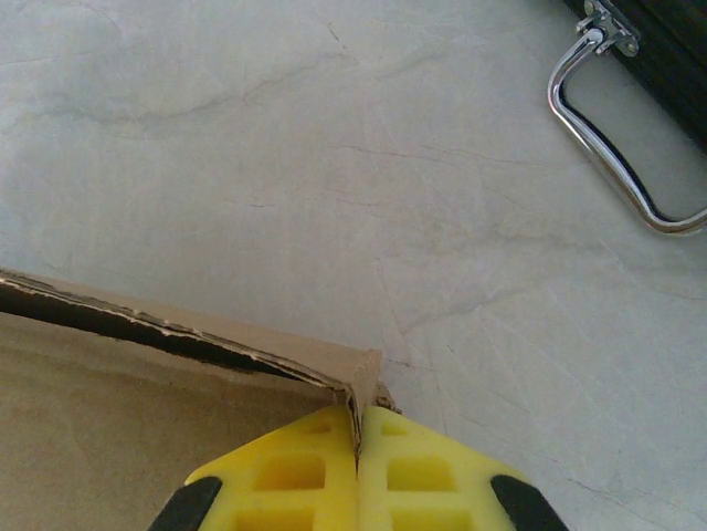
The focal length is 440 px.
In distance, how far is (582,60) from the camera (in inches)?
8.17

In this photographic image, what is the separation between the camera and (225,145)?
271 millimetres

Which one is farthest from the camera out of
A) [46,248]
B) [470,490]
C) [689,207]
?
[46,248]

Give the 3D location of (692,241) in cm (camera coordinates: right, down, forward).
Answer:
(16.2, -1.2, 20.3)

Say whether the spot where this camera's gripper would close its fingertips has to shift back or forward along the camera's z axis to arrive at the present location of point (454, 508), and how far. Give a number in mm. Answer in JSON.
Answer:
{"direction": "back", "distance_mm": 35}

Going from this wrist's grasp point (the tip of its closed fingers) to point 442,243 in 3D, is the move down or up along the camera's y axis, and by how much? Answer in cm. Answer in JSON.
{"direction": "up", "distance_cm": 4.7}

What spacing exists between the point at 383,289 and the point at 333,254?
0.114 feet

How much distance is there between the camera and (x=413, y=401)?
221mm

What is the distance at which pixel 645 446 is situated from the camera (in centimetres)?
19.4

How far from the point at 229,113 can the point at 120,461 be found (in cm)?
21.9

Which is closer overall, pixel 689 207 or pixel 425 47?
pixel 689 207

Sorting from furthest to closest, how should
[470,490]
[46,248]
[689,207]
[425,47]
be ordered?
[46,248], [425,47], [689,207], [470,490]

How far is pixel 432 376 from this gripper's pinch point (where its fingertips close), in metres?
0.136

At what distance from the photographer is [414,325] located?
0.227 m

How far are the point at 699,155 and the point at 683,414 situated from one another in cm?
12.1

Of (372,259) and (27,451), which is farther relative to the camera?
(27,451)

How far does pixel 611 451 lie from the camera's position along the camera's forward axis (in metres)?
0.197

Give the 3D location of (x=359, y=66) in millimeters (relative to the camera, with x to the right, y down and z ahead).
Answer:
(7, -119, 258)

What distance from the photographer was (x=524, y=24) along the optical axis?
0.238 meters

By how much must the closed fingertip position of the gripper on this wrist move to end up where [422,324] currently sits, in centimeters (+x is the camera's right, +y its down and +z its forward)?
(3.7, -0.5, 13.3)

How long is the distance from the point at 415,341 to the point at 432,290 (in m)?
0.028

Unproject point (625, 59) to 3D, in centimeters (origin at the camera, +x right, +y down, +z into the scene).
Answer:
(13.1, -9.8, 20.3)

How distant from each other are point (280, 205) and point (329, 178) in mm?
33

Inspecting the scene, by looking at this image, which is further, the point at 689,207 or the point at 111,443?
the point at 111,443

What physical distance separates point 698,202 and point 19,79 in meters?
0.442

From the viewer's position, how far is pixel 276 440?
0.074 metres

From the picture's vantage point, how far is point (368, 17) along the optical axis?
0.859 ft
